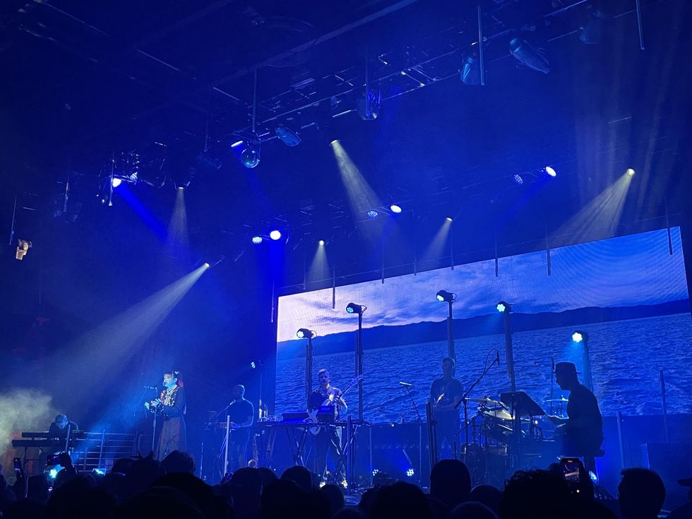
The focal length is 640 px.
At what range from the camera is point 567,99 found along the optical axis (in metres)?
9.41

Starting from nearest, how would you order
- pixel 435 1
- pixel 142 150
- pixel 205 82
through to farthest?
pixel 435 1 → pixel 205 82 → pixel 142 150

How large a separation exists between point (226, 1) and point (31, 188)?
5.84 meters

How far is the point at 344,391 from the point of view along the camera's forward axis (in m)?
10.5

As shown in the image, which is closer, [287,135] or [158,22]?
[158,22]

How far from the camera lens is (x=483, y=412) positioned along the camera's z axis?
27.3ft

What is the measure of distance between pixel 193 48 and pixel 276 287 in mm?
7125

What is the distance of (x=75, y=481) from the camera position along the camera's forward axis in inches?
107

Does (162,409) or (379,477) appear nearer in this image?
(379,477)

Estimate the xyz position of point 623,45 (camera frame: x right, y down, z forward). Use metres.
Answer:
(3.55, -2.74, 8.23)

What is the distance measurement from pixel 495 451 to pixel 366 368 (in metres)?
4.88

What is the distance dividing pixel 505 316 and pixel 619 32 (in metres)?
5.15

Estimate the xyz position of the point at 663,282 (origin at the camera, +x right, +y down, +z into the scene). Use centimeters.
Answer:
(498, 37, 1010)

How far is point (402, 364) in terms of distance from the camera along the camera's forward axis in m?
12.5

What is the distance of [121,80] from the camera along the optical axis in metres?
9.25

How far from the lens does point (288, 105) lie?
957 centimetres

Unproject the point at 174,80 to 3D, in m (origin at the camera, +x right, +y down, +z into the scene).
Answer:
(-2.49, -2.61, 9.36)

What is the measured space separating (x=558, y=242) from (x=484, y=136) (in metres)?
2.41

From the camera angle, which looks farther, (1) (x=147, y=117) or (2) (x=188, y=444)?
(2) (x=188, y=444)

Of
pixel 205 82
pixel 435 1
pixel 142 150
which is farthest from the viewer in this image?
pixel 142 150

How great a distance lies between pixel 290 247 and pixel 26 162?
564 cm

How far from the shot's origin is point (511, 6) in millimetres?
7480

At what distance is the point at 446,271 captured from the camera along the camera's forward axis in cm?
1245
